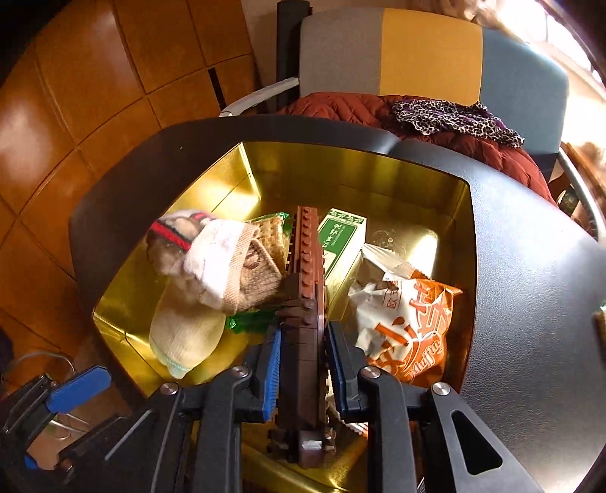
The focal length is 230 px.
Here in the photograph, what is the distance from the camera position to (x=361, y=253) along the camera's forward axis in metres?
0.151

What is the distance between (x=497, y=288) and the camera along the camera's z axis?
0.167m

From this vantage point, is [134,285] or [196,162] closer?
[134,285]

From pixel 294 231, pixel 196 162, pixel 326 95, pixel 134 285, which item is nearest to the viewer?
pixel 294 231

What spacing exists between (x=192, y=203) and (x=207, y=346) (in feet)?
0.533

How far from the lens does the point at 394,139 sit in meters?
0.334

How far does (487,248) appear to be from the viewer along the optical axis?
19.3 cm

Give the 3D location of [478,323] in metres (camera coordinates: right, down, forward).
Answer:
(0.152, 0.049, 0.154)

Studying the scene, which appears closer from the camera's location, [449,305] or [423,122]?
[449,305]

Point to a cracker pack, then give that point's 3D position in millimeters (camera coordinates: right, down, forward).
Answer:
[275, 235], at (-22, -25, 191)

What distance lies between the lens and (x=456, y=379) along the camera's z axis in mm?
95

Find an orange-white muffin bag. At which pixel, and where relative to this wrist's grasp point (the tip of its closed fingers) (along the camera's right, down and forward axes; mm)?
(409, 322), offset (51, -9, -26)

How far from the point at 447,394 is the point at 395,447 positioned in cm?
3.1

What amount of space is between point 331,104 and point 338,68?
30.0 centimetres

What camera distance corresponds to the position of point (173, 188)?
34.6 cm

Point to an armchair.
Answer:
(428, 53)

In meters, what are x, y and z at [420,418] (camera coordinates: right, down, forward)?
(0.043, 0.055, 0.063)

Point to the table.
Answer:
(530,288)

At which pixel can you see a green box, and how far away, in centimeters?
(341, 235), 16.6 centimeters

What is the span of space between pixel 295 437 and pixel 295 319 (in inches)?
2.23

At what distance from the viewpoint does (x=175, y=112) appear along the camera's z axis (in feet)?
2.720

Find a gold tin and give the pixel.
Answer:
(352,167)

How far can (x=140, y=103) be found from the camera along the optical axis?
2.118ft
